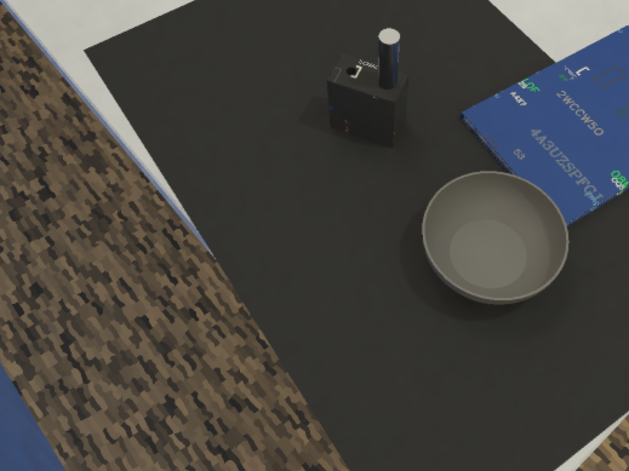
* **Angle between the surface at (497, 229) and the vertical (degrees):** 90
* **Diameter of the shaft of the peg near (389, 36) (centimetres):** 1.6
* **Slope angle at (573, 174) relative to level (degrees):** 0
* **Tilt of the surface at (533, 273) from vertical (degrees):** 49
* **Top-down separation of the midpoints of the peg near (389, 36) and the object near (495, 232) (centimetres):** 14.8
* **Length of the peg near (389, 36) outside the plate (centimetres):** 5.3
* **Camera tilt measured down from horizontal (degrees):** 62
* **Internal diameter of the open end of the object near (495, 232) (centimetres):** 10.7
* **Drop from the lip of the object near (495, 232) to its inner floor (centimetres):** 3.5
